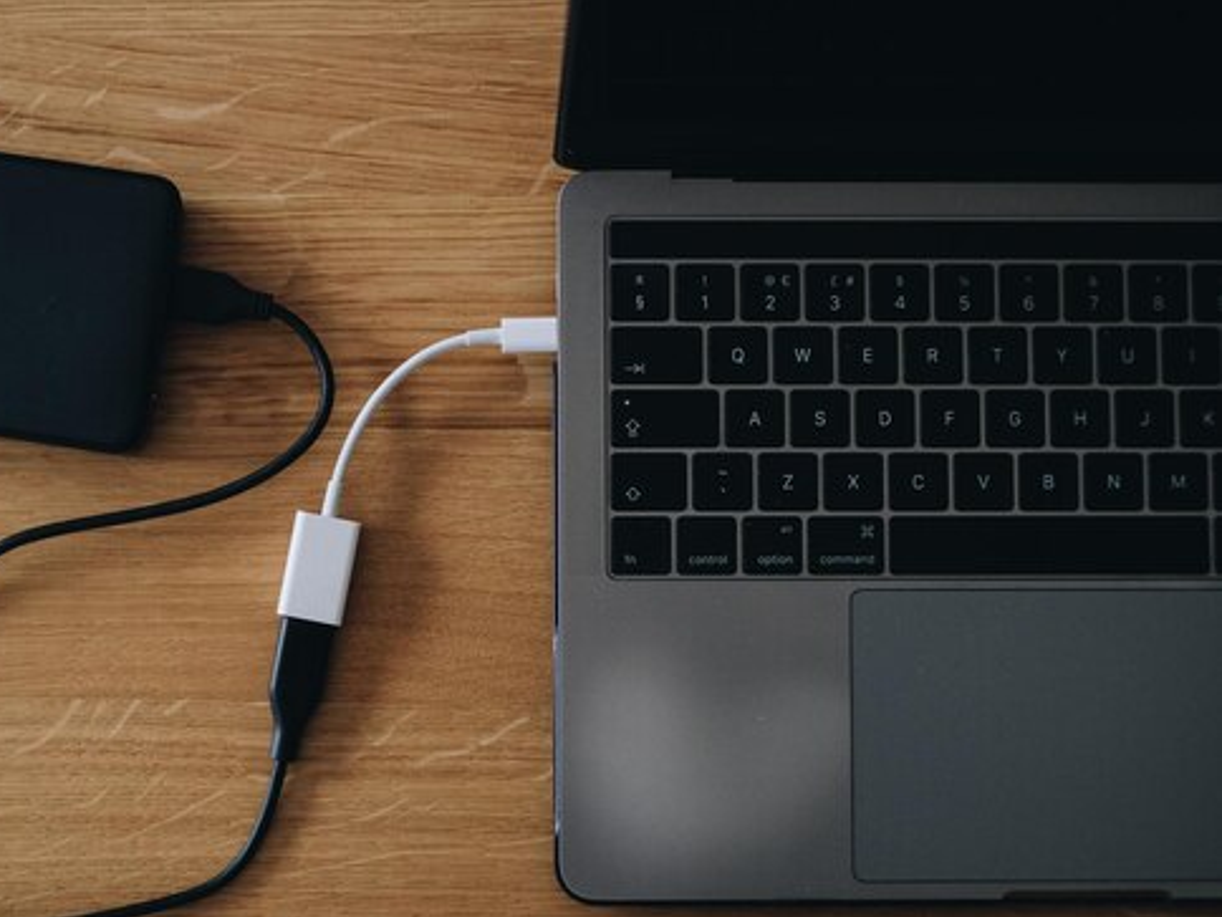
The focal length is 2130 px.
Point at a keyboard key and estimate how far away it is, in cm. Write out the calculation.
Pixel: (1049, 546)
Edge pixels: (889, 546), (1208, 546)
Apparent span = 1208 − 889 = 319 px
True span ≈ 9.2 cm
Distance from the camera = focal length × true span ÷ apparent span = 2130 × 9.2 ÷ 319 = 61.4 cm
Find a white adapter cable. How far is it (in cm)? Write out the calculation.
Pixel: (337, 544)
Edge pixels: (276, 756), (503, 322)
Apparent span = √((503 − 276)² + (756 − 322)²) = 490 px
True span ≈ 14.6 cm
Distance from the camera = focal length × true span ÷ apparent span = 2130 × 14.6 ÷ 490 = 63.5 cm
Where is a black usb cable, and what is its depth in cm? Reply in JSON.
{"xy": [286, 663], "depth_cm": 63.3}
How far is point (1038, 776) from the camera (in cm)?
61.4
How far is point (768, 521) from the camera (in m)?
0.62
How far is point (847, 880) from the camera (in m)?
0.61
